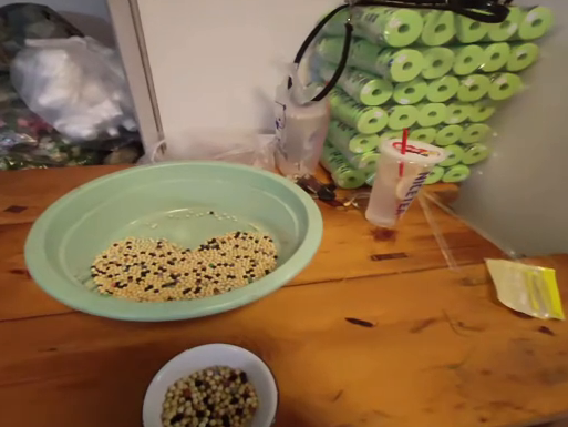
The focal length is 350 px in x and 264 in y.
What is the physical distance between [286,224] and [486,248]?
33.0cm

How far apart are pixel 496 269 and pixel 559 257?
129mm

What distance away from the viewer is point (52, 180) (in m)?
0.73

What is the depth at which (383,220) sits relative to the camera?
606 millimetres

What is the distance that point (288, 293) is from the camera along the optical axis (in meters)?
0.47

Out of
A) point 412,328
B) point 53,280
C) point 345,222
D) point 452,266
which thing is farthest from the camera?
point 345,222

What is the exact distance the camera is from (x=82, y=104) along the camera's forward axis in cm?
93.4

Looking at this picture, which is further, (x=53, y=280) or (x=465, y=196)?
(x=465, y=196)

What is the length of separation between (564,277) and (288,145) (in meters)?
0.51

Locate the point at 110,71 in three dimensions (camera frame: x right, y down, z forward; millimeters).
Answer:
(-505, -546, 939)

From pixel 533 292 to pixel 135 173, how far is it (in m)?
0.61

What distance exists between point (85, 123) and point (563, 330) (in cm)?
118.1

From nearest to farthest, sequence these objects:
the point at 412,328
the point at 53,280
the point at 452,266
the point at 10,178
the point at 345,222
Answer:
1. the point at 53,280
2. the point at 412,328
3. the point at 452,266
4. the point at 345,222
5. the point at 10,178

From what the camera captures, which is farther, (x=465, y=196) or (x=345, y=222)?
(x=465, y=196)

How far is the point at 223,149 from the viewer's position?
687mm

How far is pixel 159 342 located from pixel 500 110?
2.385ft

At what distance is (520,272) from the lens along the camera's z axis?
0.53m

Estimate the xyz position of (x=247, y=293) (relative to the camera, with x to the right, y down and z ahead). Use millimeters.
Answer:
(-37, 100, 348)

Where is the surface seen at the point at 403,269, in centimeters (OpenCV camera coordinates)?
(16.9, 10.2, 52.3)

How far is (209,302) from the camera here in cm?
34.2

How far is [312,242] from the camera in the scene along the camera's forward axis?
416 millimetres

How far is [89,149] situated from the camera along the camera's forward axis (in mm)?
1120
